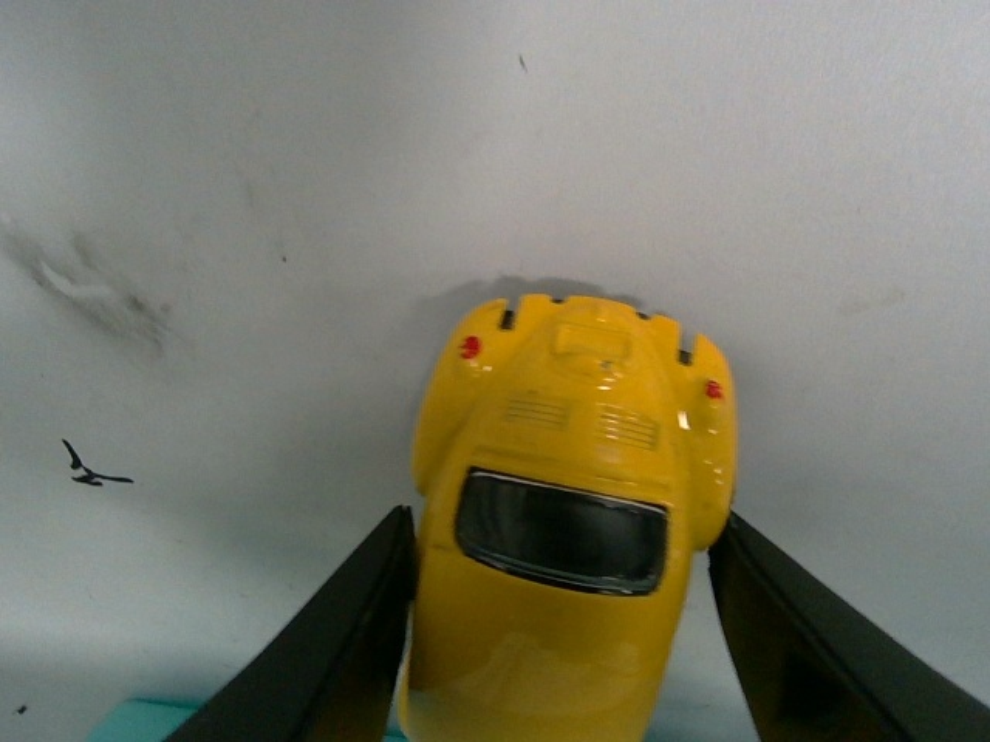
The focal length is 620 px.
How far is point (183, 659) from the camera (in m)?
0.164
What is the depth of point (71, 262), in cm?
10.6
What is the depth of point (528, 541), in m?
0.076
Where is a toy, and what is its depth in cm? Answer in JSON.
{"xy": [576, 444], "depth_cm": 7.7}
